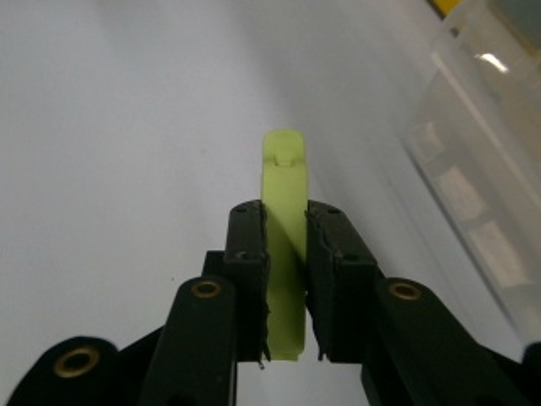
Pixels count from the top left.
**need distance the surface at (215, 51) to the surface at (367, 98)**
around 10.0 centimeters

**Looking at this photo, what's the depth of the surface at (100, 276)?**
around 18.7 centimeters

**The surface at (230, 66) to the surface at (426, 164), how far?**
around 12.9 centimeters

**I'd like the distance from the camera to the surface at (426, 164).**
around 18.8 centimeters

**Checking: how far is the surface at (367, 98) from my camera right now?**
around 22.1 centimeters

**What is the distance between the camera and the surface at (257, 281)?**
around 7.0 centimeters

**Tell me if the surface at (215, 51) is nearer to the camera than 39 centimeters. Return a boolean.**
true

**Tell me how far into the scene the surface at (278, 78) sits, measured from the camera.**
around 22.6 centimeters

